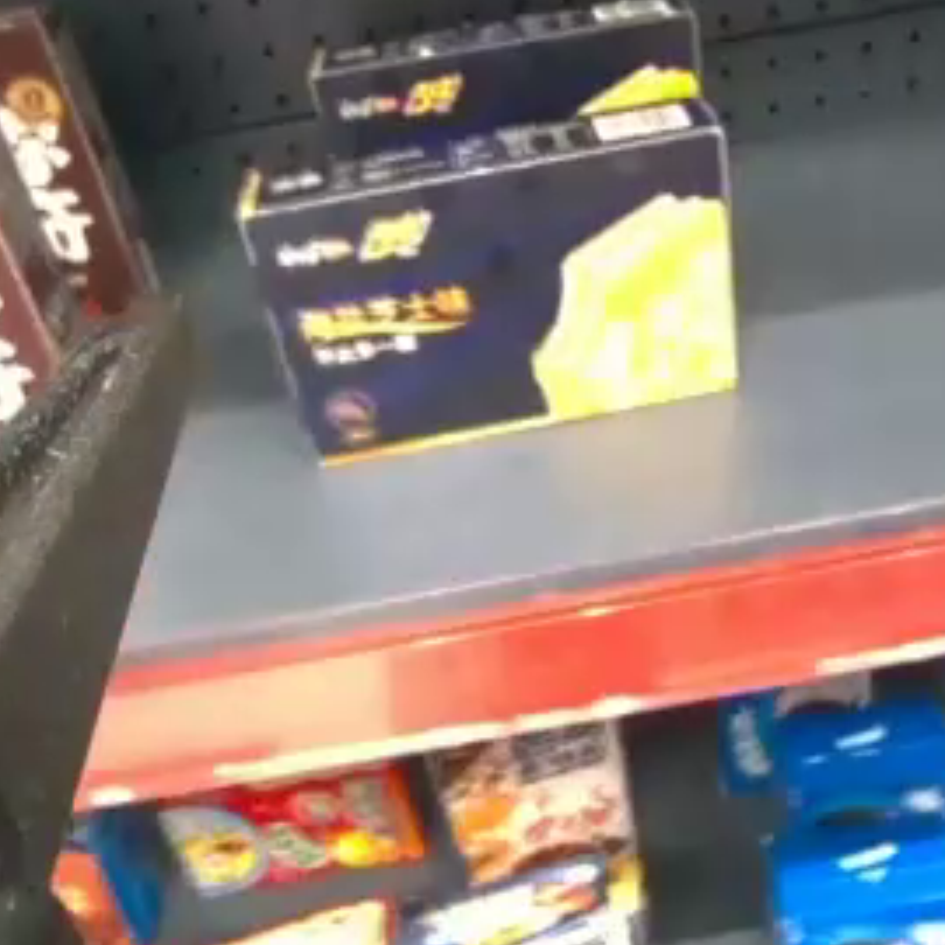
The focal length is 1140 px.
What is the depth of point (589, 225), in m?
0.37
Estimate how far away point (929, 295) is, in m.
0.46
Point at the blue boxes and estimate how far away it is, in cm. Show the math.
Location: (519, 236)
Edge pixels: (272, 322), (731, 242)
Apparent size = sqrt((731 - 272)**2 + (322 - 242)**2) = 466 px
Real size ~ 15.3 cm
Depth = focal length * real size / apparent size = 1140 * 15.3 / 466 = 37.4 cm
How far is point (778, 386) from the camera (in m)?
0.41
